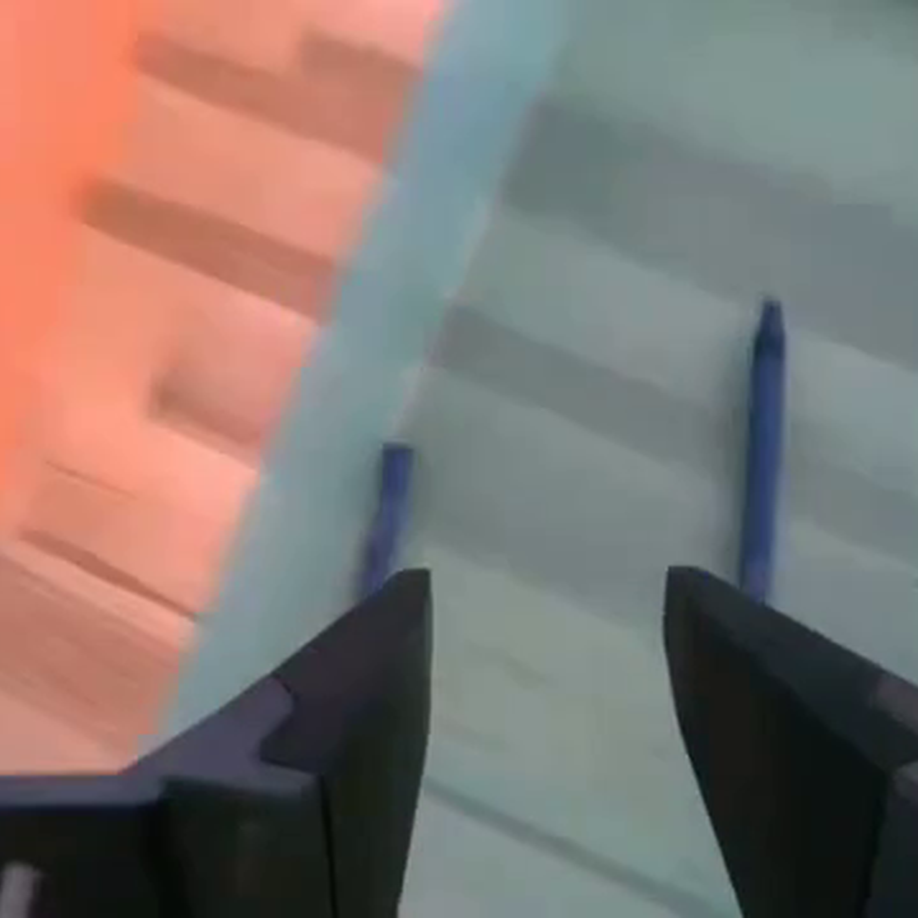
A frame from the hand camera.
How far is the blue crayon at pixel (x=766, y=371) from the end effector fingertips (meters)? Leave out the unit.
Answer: 0.123
